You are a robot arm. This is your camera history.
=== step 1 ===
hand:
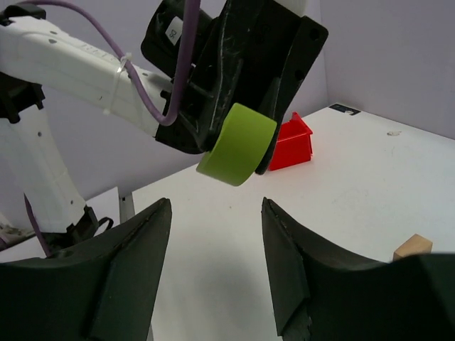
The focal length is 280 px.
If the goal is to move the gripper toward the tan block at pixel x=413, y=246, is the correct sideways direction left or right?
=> right
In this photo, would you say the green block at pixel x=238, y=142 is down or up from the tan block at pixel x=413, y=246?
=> up
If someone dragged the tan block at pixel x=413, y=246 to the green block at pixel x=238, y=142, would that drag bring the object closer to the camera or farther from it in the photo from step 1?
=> closer
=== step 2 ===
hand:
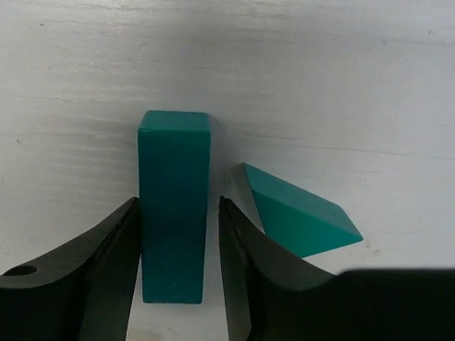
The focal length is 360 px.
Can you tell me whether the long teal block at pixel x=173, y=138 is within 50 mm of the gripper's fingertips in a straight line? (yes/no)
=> yes
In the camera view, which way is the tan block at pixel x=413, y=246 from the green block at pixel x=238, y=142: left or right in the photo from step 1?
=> right
